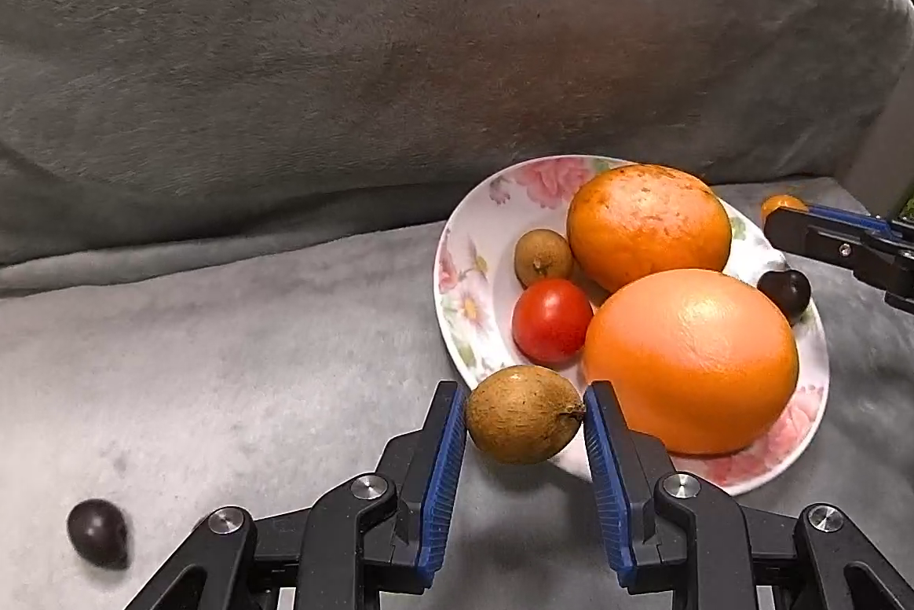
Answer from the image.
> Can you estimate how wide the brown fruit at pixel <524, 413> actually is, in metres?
It measures about 0.028 m.
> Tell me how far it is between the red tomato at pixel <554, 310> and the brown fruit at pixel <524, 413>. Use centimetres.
Best guess: 7.2 cm.
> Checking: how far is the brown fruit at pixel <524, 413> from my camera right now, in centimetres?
It's about 10.8 cm away.
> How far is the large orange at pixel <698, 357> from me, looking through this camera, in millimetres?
The camera is 134 mm from the large orange at pixel <698, 357>.
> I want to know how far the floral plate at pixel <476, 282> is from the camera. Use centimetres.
It's about 18.7 cm away.
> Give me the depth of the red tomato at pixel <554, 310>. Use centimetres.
17.7 cm or so.
